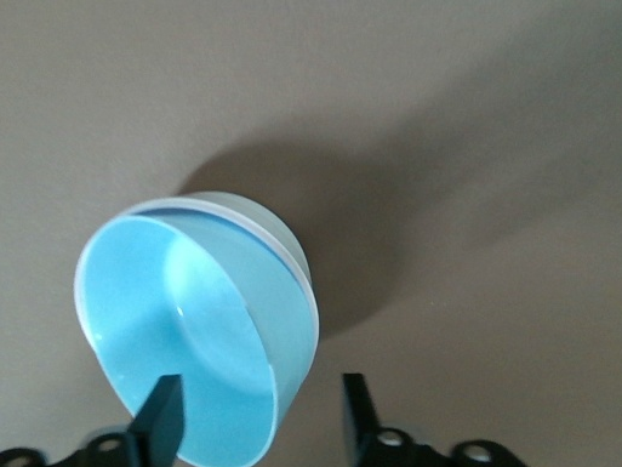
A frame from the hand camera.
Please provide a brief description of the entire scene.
A light blue, hollow container is nested with a white one on a plain greyish surface. A dark shadow extends from them toward the upper right. Black gripper fingers are visible along the bottom of the view.
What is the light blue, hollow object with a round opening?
A cup
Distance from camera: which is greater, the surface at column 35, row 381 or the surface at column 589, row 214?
The surface at column 35, row 381
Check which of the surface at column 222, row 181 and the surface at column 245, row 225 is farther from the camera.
The surface at column 222, row 181
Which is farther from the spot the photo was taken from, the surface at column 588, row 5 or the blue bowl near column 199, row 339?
The blue bowl near column 199, row 339
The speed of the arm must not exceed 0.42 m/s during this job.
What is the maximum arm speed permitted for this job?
0.42 m/s
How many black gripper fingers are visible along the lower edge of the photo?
Two
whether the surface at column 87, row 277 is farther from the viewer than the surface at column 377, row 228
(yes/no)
No
